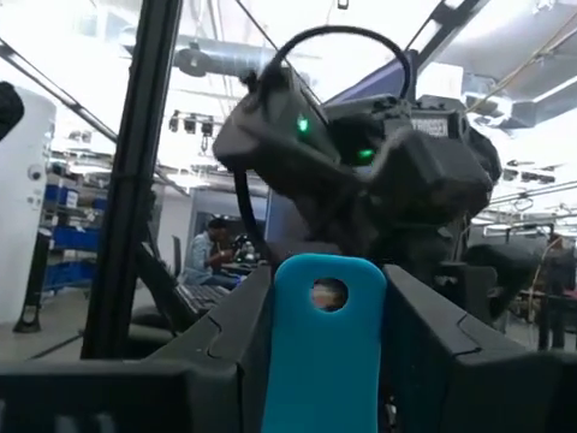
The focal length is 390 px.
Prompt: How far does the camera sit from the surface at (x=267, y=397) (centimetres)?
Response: 9.4 cm.

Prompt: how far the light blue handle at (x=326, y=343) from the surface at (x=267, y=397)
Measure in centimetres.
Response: 1.9 cm.

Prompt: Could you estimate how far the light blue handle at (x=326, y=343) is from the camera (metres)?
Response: 0.095 m.

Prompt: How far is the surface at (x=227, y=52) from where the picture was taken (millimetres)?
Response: 3566 mm.

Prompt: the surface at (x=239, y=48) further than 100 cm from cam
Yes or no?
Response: Yes.

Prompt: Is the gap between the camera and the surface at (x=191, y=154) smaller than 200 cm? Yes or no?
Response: No.

